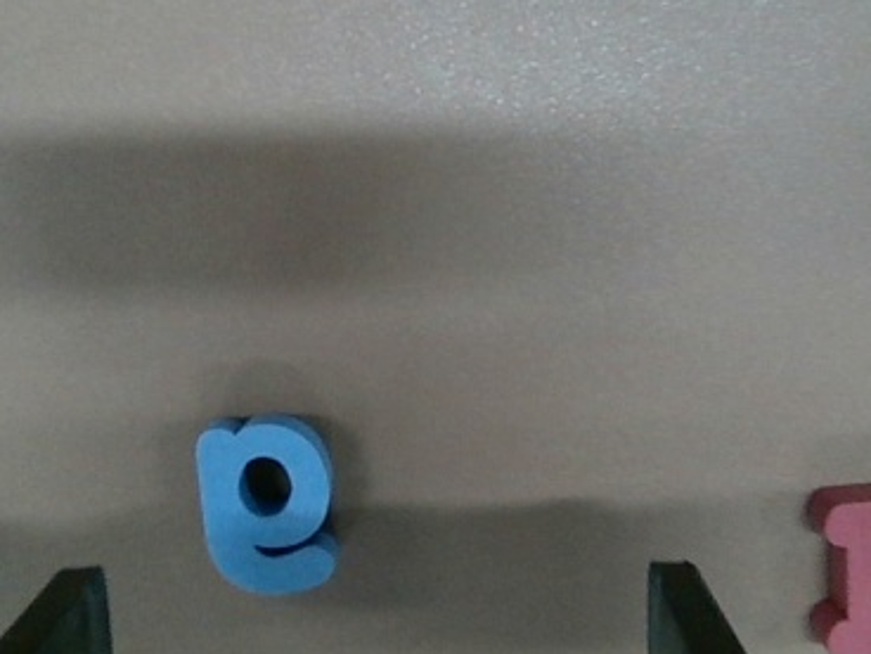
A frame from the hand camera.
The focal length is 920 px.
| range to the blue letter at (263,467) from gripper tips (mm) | 30 |
